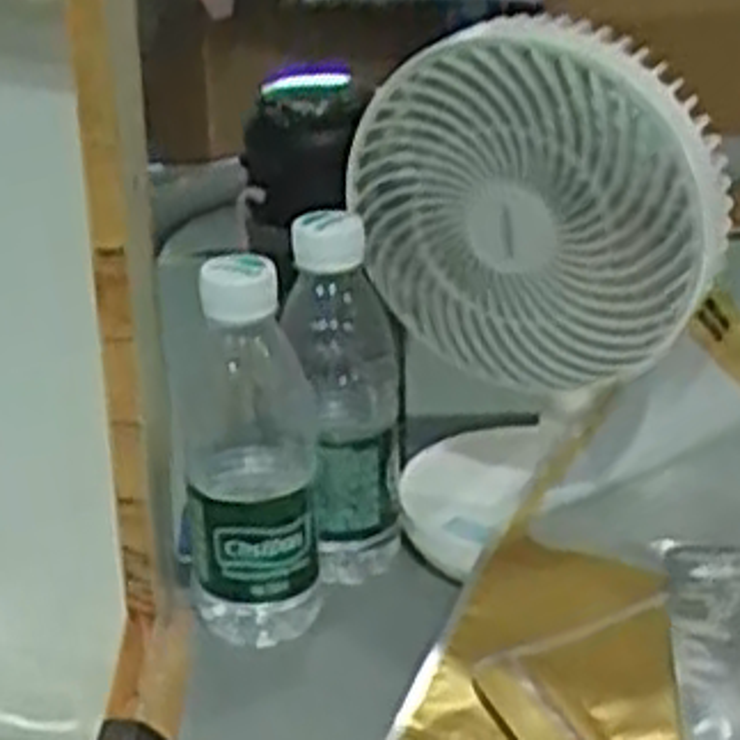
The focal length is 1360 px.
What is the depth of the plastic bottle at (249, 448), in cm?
61.1
